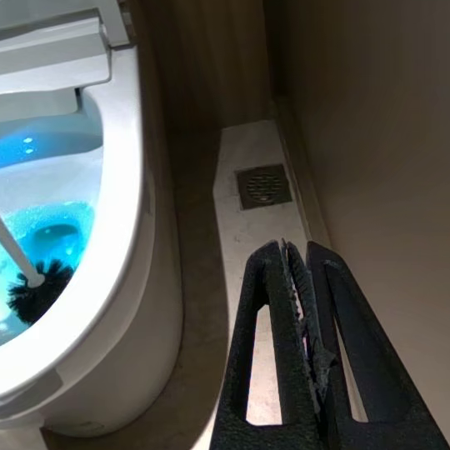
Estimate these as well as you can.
[request] will need to grip the floor drain, how wide is it
Give it in centimetres.
[reply] 10.1 cm
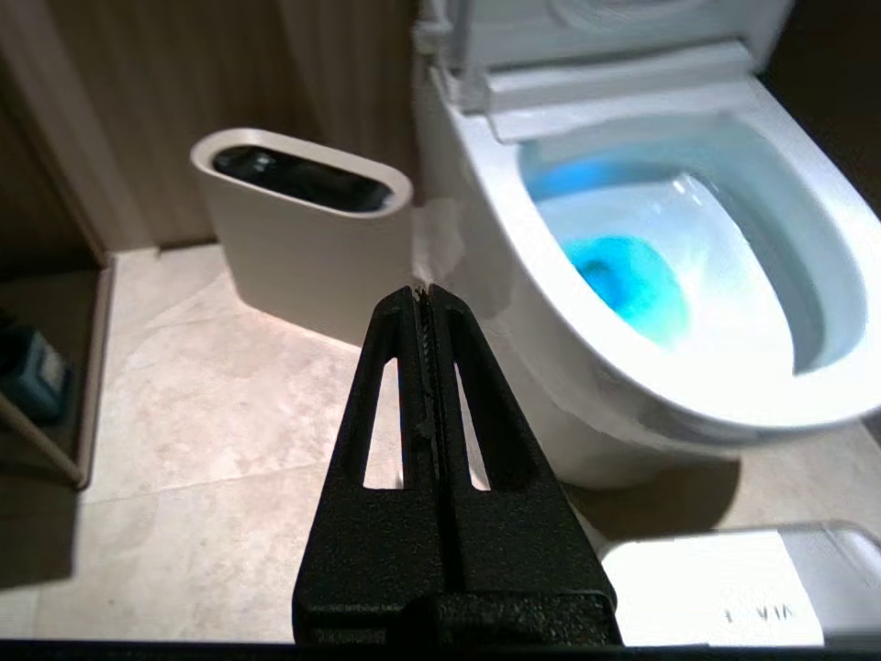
[request] will need to grip the waste bin, how wide is it
Give it in centimetres.
[reply] 32.2 cm
